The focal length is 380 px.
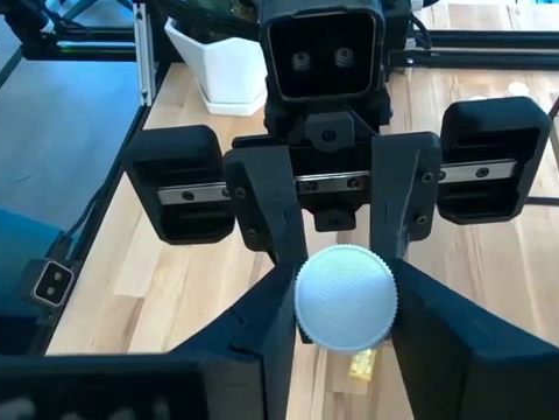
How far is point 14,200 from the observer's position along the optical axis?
1.651 m

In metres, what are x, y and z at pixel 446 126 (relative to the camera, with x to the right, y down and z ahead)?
(0.073, -0.036, 0.160)

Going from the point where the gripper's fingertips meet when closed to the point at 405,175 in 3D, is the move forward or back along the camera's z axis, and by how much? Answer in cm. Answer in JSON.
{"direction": "forward", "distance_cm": 3.8}

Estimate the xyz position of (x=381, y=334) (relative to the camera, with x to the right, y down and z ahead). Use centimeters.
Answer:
(2.5, 3.0, 8.9)

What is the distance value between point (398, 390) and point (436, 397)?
1.157 ft

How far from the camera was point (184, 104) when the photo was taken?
62.6 centimetres

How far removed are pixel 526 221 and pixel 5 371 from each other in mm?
532

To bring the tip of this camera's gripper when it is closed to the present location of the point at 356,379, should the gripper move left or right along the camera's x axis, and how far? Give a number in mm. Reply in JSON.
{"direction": "right", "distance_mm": 62}

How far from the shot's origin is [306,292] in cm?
9.4

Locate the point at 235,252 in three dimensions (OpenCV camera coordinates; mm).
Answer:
(-53, 53, 478)

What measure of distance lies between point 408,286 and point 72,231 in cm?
50.5

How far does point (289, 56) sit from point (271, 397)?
0.118m

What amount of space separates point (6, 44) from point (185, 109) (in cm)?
231.5

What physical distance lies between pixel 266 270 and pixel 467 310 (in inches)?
15.65

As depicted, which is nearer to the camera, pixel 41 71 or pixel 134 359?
pixel 134 359

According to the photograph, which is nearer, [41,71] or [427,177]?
[427,177]

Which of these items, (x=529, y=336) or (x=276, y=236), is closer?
(x=529, y=336)

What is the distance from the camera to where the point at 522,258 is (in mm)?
427

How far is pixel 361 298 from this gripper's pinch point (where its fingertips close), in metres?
0.017

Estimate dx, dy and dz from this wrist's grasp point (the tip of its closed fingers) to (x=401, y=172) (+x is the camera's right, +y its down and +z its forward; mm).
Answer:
(30, -34, 40)

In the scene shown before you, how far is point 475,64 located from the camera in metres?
0.592

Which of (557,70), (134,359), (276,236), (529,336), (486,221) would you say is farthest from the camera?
(557,70)

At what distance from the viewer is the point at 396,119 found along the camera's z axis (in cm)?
55.8

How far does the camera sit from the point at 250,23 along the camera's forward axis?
50.3 centimetres

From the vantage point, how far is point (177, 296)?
1.500 ft

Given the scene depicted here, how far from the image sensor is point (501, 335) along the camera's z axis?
60 mm

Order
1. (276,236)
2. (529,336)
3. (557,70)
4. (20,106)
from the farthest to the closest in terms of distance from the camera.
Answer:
(20,106) → (557,70) → (276,236) → (529,336)
